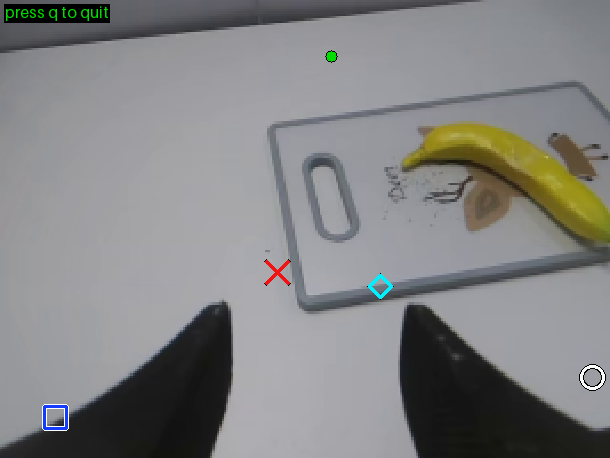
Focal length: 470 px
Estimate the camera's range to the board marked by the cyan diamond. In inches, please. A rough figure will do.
14
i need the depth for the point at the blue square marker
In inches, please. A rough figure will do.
12
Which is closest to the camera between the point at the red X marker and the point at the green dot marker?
point at the red X marker
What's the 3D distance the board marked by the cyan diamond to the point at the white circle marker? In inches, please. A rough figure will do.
6
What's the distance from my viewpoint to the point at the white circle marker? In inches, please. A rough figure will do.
13
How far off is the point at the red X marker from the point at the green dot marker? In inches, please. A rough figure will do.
12
